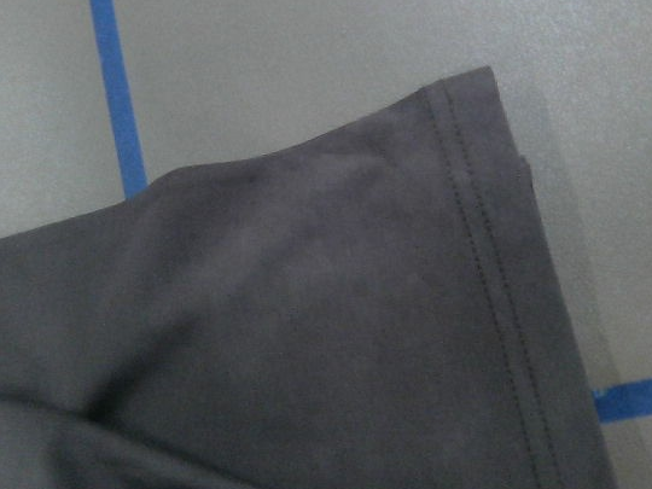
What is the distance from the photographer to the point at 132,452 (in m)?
0.195

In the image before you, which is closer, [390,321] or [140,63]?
[390,321]

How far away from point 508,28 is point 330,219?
0.086 metres

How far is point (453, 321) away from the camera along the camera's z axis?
17.1 centimetres

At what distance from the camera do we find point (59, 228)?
21.6 centimetres

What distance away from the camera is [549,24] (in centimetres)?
17.6

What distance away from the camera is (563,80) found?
0.173 metres

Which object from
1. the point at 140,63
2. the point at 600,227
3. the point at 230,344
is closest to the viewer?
the point at 600,227

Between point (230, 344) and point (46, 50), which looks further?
point (46, 50)

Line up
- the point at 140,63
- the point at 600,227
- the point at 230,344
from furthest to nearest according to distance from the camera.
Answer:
the point at 140,63 → the point at 230,344 → the point at 600,227

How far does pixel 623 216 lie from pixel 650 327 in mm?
33

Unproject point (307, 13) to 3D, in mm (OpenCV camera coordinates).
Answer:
(-7, -83, 200)

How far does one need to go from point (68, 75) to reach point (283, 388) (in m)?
0.151

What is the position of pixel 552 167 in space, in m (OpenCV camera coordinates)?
(0.071, -0.024, 0.171)

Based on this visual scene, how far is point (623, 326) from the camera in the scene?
0.161m

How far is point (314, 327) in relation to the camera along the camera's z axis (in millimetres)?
183

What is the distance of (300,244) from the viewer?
18.9 cm

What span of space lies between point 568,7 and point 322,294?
0.400ft

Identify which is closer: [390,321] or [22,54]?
[390,321]

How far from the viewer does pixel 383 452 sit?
0.172 metres

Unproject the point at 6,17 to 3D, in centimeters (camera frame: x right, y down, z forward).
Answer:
(-13.4, -9.5, 23.7)

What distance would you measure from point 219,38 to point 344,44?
4.9 centimetres

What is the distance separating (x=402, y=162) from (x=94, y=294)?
0.398 ft
